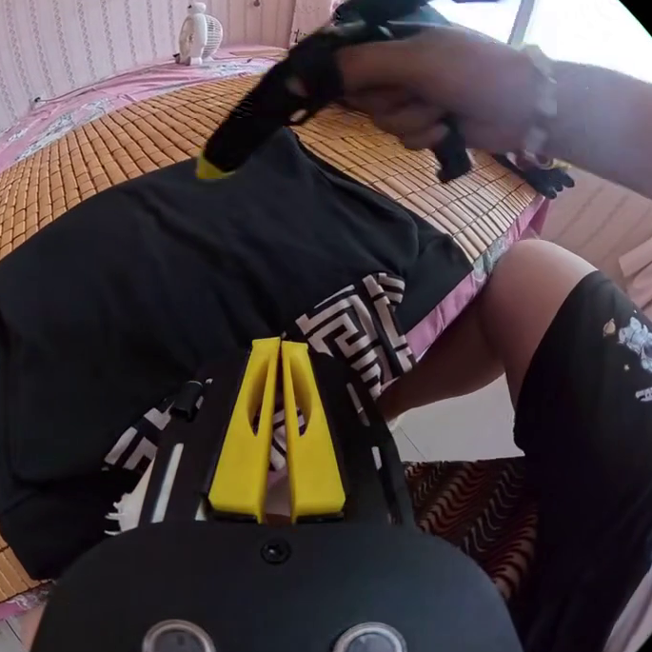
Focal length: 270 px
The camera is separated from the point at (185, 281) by 185 millimetres.
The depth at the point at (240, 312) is 184 millimetres.
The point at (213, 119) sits 374 millimetres from the camera.
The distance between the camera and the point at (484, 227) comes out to 329 millimetres.
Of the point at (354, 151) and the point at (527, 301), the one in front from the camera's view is the point at (527, 301).
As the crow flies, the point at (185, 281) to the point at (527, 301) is 348 millimetres.
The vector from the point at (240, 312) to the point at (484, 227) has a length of 342 millimetres.
